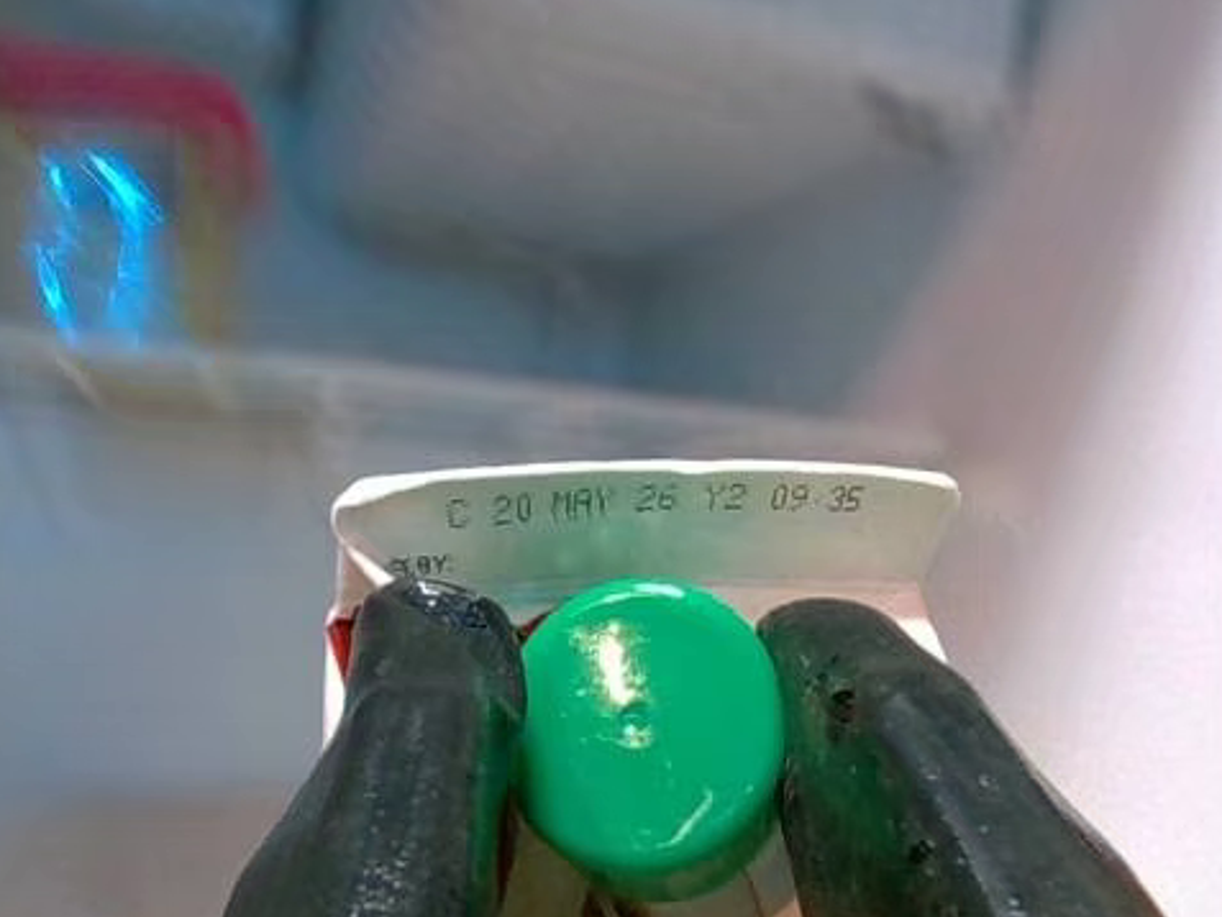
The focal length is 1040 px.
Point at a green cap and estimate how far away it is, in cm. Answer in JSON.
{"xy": [654, 708], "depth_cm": 9.0}
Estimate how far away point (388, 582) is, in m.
0.099
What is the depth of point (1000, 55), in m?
0.270
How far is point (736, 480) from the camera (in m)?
0.108
